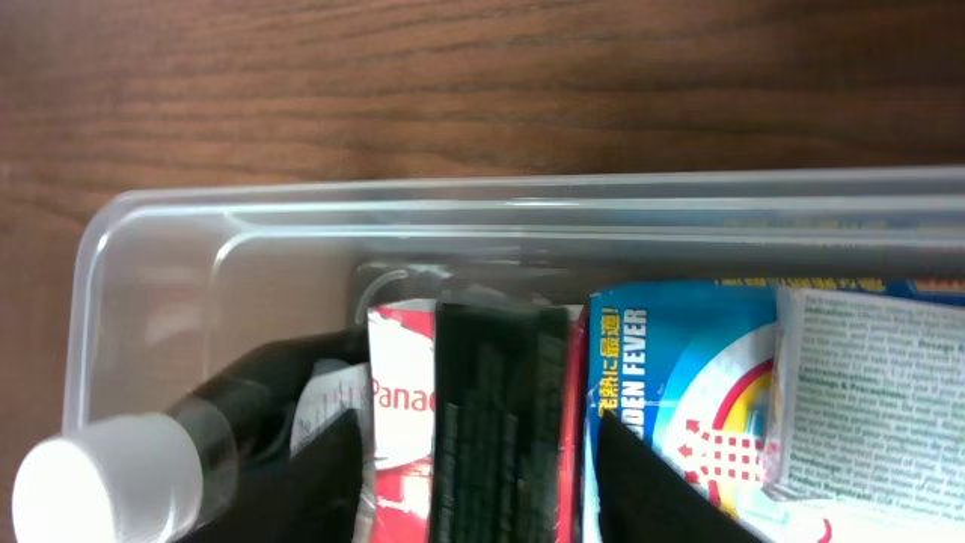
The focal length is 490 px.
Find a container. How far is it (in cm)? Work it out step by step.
Location: (222, 270)
Endpoints: (70, 316), (948, 167)
Apparent span = √((948 − 70)² + (316 − 167)²) = 891 px
Real span ≈ 24.2 cm
Depth = focal length × real span ÷ apparent span = 490 × 24.2 ÷ 891 = 13.3 cm
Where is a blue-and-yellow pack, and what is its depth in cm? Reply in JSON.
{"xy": [682, 332], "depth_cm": 13.4}
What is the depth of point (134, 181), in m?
0.253
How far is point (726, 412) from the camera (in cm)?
13.0
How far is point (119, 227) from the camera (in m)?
0.114
